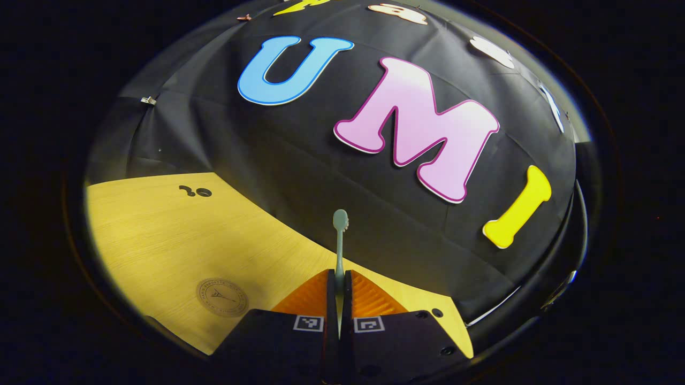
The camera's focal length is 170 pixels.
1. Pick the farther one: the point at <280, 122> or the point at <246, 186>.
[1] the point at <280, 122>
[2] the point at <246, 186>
[2]
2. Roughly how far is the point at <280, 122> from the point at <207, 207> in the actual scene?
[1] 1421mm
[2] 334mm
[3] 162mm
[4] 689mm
[2]
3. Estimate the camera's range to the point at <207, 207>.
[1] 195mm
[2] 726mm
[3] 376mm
[3]
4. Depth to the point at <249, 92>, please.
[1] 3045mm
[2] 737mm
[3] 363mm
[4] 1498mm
[3]
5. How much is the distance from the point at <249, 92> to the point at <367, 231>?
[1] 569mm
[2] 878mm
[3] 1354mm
[1]
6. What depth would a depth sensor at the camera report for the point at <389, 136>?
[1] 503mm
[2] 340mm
[2]
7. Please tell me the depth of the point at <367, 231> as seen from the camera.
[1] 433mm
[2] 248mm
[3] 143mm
[1]
